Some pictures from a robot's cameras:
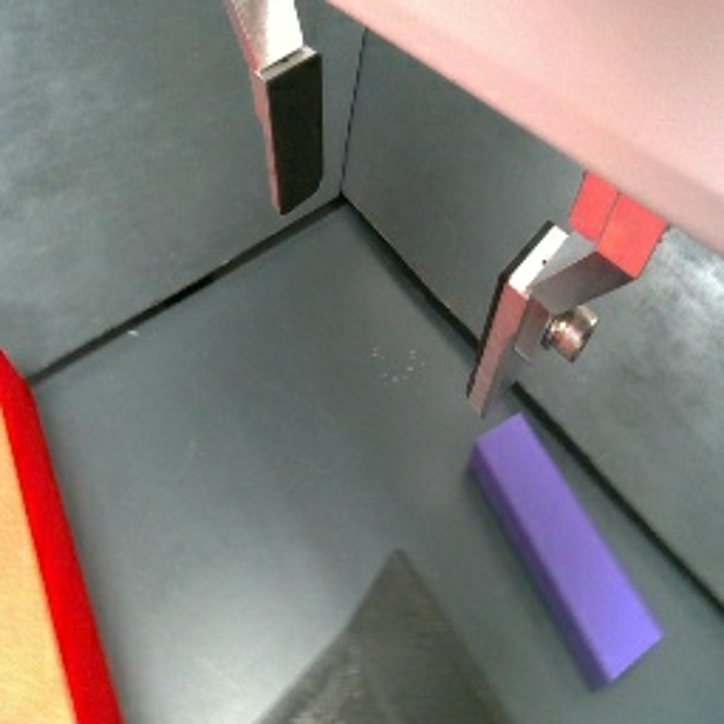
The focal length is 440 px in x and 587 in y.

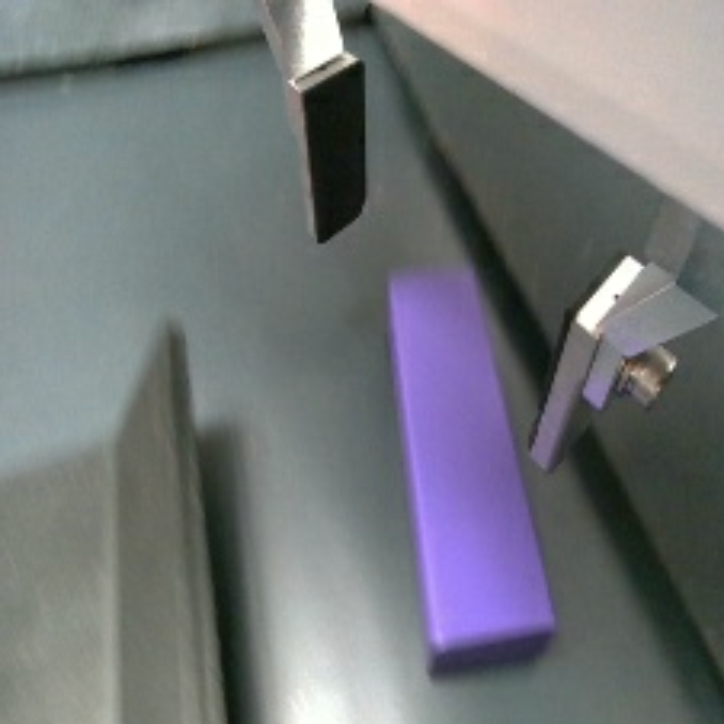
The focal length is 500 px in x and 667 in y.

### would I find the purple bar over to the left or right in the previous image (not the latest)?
right

